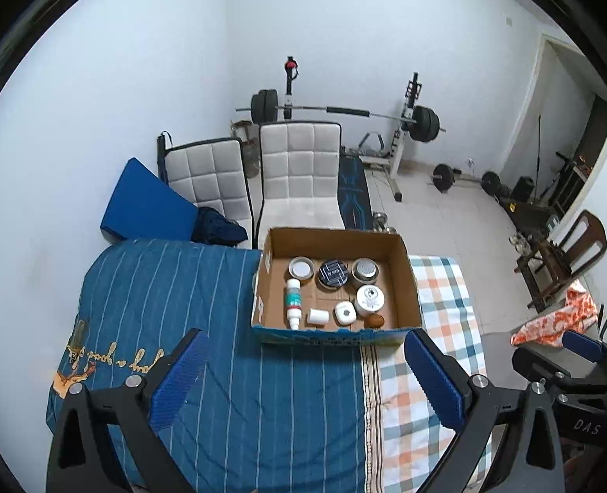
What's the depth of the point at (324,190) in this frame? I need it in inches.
49.2 inches

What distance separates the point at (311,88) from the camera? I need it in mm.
1683 millimetres

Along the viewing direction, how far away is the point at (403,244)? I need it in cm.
54.2 centimetres

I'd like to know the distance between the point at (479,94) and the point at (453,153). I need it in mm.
761 millimetres

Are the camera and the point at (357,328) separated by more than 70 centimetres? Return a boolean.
False

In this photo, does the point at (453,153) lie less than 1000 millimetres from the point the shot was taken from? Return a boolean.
False

